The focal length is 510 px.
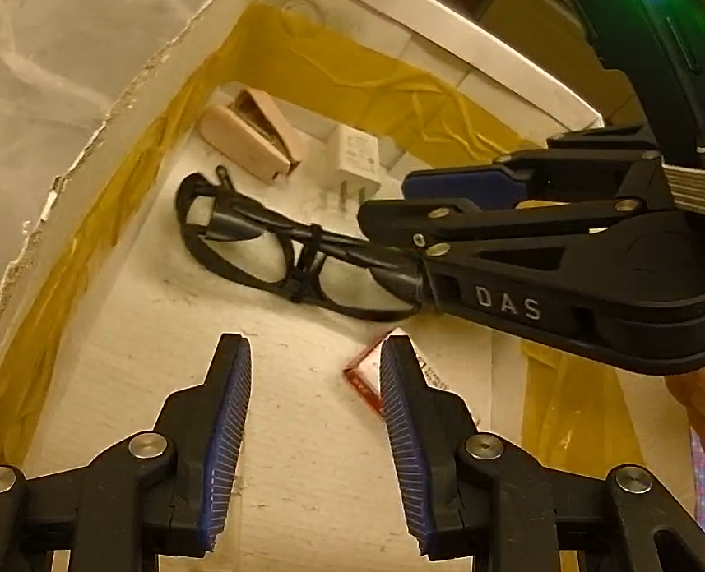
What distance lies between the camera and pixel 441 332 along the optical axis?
0.953 feet

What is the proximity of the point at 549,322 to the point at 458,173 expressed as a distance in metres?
0.100

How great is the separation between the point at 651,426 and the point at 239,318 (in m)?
0.192

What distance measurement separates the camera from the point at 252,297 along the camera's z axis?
242mm

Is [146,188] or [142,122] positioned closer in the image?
[142,122]

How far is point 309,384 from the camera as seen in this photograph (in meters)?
0.235

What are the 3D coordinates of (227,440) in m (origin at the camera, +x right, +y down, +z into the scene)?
(-0.023, 0.030, 0.090)

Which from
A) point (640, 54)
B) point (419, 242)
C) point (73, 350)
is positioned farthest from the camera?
point (73, 350)

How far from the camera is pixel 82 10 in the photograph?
0.907 feet

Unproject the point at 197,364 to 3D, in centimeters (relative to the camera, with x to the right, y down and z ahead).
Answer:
(-6.7, 3.5, 21.3)

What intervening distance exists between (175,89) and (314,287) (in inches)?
4.91

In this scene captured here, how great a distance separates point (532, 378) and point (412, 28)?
200 millimetres

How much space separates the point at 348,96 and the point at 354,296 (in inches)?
4.72

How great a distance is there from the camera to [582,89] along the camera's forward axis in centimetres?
142.3

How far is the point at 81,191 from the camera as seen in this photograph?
0.348 feet

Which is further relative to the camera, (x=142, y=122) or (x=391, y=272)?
(x=391, y=272)

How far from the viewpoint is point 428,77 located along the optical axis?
0.272 m

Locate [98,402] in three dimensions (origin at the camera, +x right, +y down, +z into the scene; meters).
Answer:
(-0.101, 0.050, 0.184)

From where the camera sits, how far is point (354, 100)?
0.954 feet

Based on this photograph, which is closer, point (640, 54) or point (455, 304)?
point (640, 54)

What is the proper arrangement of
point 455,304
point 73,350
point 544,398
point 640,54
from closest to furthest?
point 640,54 → point 455,304 → point 73,350 → point 544,398

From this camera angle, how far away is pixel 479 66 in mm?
259

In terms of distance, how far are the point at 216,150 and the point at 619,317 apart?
238 millimetres
